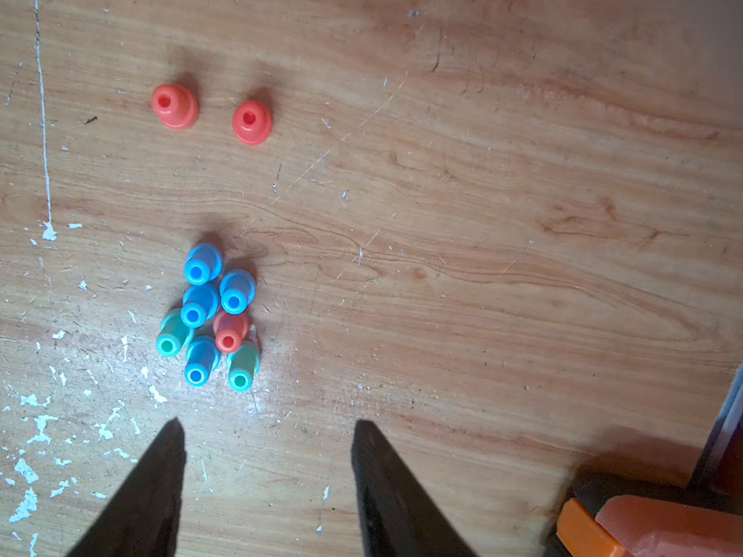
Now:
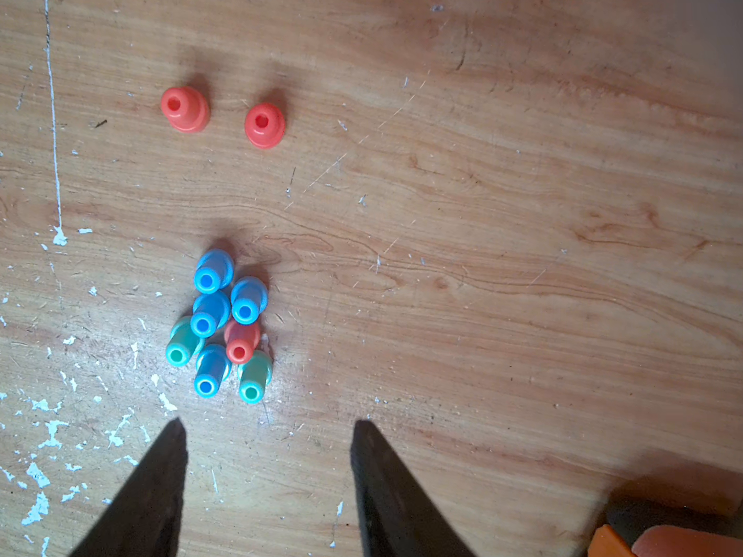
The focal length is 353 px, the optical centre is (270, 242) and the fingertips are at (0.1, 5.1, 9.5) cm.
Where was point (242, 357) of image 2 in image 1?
[231, 346]
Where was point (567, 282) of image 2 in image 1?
[535, 271]
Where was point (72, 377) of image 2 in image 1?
[62, 372]
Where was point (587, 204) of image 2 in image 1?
[552, 198]
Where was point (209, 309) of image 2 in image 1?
[198, 300]
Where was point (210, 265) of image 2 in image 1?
[199, 258]
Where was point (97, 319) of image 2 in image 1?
[86, 313]
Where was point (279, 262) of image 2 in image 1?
[266, 254]
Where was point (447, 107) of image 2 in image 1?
[424, 107]
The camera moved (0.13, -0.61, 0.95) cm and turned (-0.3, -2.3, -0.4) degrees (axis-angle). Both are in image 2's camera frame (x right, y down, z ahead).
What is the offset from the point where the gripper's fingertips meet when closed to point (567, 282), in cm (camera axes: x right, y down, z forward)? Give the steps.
In image 1: (535, 271)
Lens distortion: small
Without the rotation = (535, 271) rotated by (0.3, 2.3, 0.4) degrees = (558, 272)
Parallax in y = 272 − 282 = -10 px
Pixels from centre = 272 − 242 = 30 px
Depth = (focal length × move down − pixels from centre × move ahead) / parallax = (353 × (-0.61) − 30 × 0.95) / (-10) = (-215.33 − 28.5) / (-10) = -243.83 / (-10) = 24.4 cm
Right of the camera ≈ 20.6 cm
Down from the camera ≈ 2.6 cm
From the fingertips = (right, down, depth) − fingertips = (20.6, 2.6, 24.4) − (0.1, 5.1, 9.5) = (20.5, -2.5, 14.9) cm
Would closing now pinch that exact spot? no
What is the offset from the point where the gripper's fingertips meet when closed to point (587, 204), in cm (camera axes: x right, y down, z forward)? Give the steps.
In image 1: (552, 198)
Lens distortion: small
Without the rotation = (552, 198) rotated by (0.3, 2.3, 0.4) degrees = (577, 197)
Parallax in x = 577 − 587 = -10 px
Pixels from centre = 577 − 270 = 307 px
Depth = (focal length × move right − pixels from centre × move ahead) / parallax = (353 × 0.13 − 307 × 0.95) / (-10) = (45.89 − 291.65) / (-10) = -245.76 / (-10) = 24.6 cm
Right of the camera = (x − centre x) × depth / focal length = (587 − 270) × 24.6 / 353 = 22.1 cm
Down from the camera = (y − centre y) × depth / focal length = (204 − 242) × 24.6 / 353 = -2.6 cm
From the fingertips = (right, down, depth) − fingertips = (22.1, -2.6, 24.6) − (0.1, 5.1, 9.5) = (22.0, -7.7, 15.1) cm
Would closing now pinch that exact spot? no
